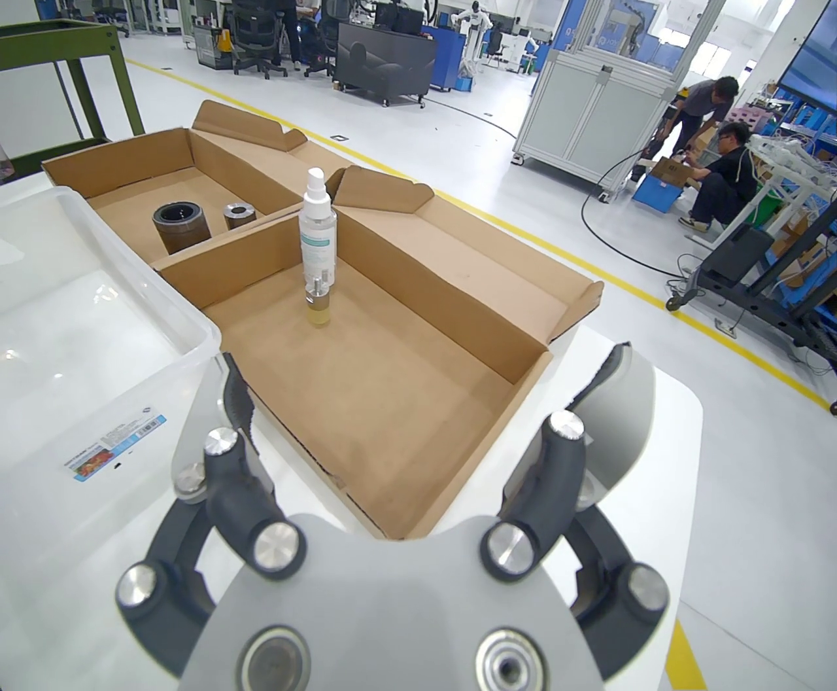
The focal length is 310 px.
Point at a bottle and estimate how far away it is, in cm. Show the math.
Position in the image: (316, 229)
Edge pixels: (317, 167), (317, 277)
Apparent size = 277 − 167 = 110 px
Actual size ≈ 11.0 cm
Distance from the camera = focal length × actual size / apparent size = 310 × 11.0 / 110 = 31.0 cm
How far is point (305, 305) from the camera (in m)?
0.373
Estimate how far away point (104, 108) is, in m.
2.088
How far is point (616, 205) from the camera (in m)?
2.494
